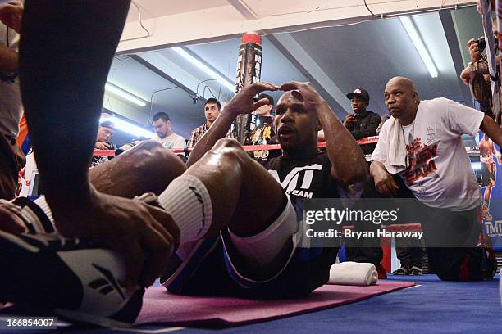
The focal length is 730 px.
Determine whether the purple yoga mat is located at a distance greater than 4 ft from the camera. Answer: yes
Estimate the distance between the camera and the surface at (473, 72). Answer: It's roughly 15.5 ft from the lens.
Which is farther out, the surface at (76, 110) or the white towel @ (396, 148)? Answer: The white towel @ (396, 148) is deeper.
